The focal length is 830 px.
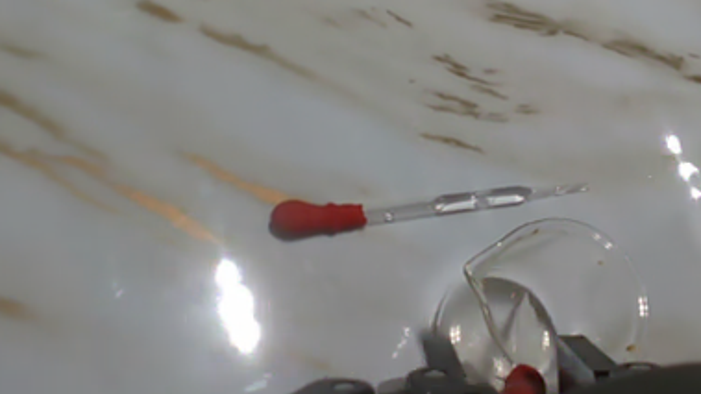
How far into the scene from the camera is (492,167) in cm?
36.7

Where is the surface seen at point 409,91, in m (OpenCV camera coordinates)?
(0.026, -0.047, 0.371)

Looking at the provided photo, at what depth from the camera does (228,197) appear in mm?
341

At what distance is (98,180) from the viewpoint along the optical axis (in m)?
0.33

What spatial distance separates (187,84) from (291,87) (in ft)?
0.14

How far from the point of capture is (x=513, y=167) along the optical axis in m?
0.37

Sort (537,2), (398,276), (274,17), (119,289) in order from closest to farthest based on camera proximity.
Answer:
(119,289), (398,276), (274,17), (537,2)

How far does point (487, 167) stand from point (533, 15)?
0.275 feet

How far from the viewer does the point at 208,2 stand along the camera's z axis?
14.42 inches

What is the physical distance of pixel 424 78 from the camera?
1.228 ft

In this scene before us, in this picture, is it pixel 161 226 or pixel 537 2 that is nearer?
pixel 161 226

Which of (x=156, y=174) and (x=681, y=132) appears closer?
(x=156, y=174)

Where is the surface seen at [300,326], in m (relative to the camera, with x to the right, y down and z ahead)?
(-0.020, 0.051, 0.330)

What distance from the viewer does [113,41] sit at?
353mm

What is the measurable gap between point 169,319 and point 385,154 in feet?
0.37

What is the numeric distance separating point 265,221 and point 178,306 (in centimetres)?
4.8

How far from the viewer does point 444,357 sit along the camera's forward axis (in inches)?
13.14

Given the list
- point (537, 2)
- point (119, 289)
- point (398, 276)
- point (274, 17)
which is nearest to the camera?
point (119, 289)

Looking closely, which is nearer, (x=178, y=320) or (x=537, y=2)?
(x=178, y=320)

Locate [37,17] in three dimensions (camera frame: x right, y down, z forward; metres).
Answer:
(-0.130, -0.075, 0.350)

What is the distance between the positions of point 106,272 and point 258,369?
0.225ft

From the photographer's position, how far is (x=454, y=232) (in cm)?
35.4

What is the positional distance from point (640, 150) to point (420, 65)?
0.11 meters
